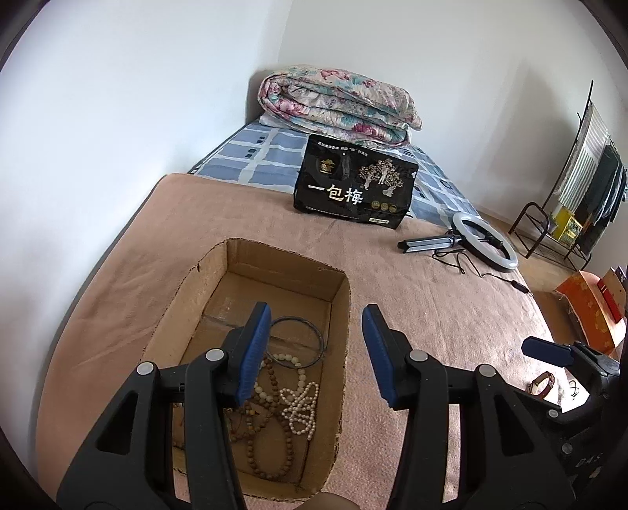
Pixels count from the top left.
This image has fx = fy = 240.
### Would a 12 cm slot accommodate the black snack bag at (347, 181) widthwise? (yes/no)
no

